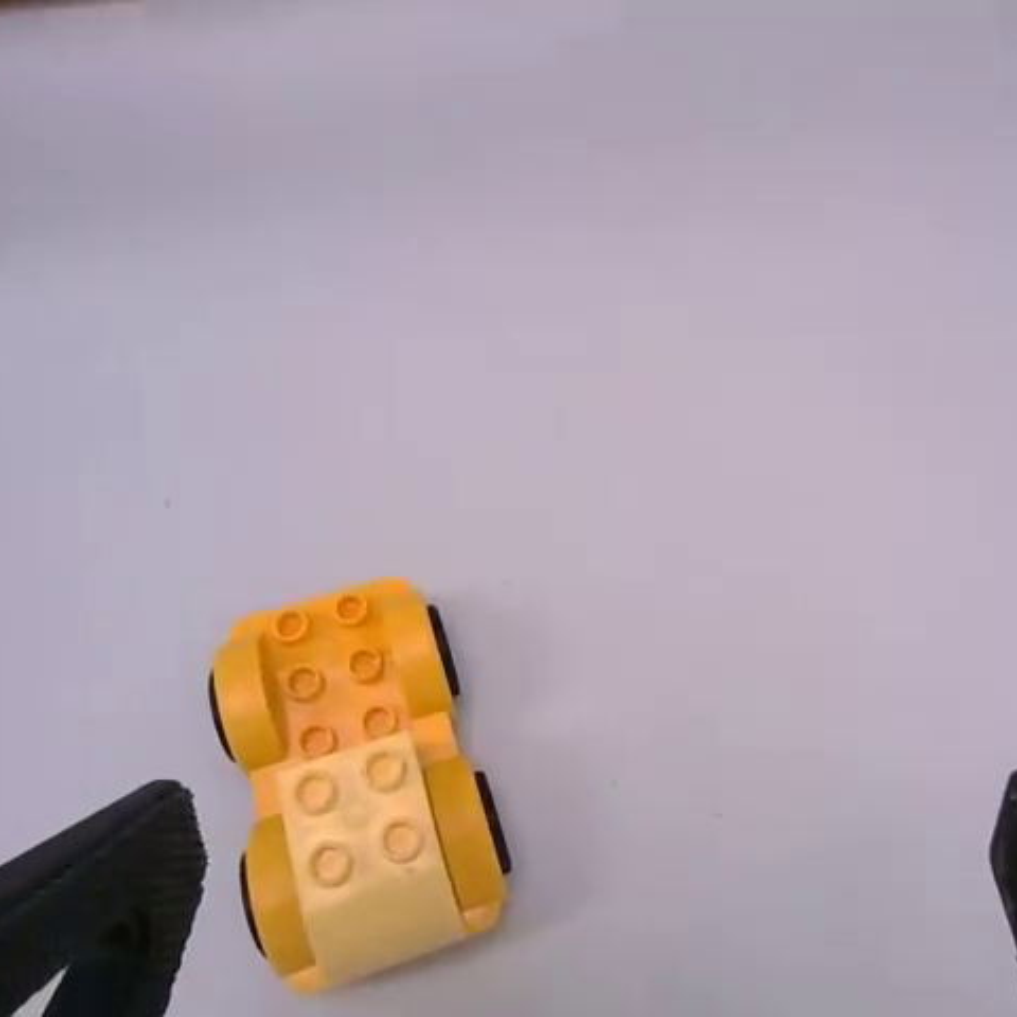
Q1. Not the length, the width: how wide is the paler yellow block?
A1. 5.0 centimetres

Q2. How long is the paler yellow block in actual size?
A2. 9.1 centimetres

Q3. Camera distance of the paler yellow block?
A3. 18.5 centimetres

